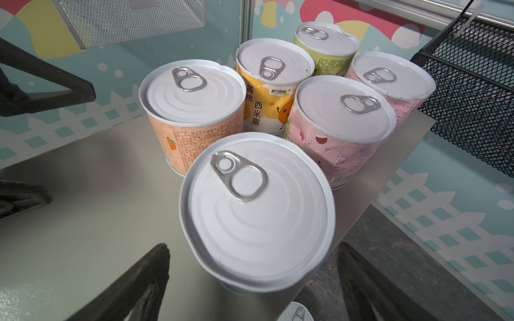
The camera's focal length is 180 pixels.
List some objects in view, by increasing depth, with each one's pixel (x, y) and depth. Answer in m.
silver tin can: [257, 213]; 0.086 m
orange tin can: [191, 105]; 0.125 m
pink tin can: [340, 122]; 0.129 m
yellow tin can: [272, 70]; 0.161 m
pink tin can: [405, 85]; 0.164 m
yellow tin can: [332, 50]; 0.194 m
white wire mesh basket: [92, 23]; 0.303 m

